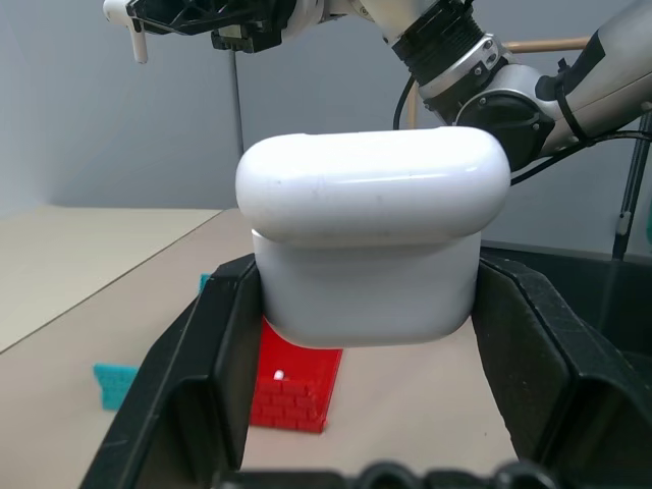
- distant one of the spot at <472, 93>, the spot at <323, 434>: The spot at <472, 93>
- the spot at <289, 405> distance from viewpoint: 8.9 inches
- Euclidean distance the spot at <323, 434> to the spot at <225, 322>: 7.2 inches
